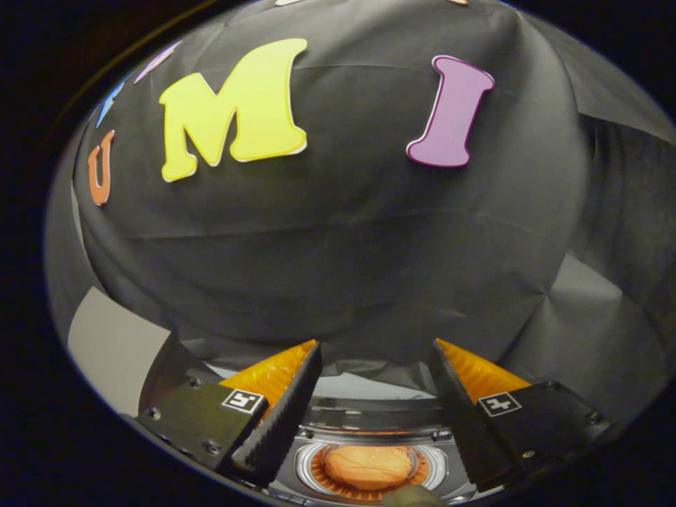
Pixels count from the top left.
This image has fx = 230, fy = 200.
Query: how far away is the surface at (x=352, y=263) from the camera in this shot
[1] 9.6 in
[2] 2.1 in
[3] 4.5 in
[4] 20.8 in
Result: 4
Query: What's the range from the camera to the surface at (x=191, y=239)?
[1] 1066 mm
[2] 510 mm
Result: 2
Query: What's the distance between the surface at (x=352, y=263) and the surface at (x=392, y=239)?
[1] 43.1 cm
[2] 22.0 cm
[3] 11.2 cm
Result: 3
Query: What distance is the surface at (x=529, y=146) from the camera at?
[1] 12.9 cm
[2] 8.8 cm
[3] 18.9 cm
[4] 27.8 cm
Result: 4
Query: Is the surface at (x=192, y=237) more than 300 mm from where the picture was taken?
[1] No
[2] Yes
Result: 2
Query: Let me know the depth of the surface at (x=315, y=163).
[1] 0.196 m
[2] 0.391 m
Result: 2
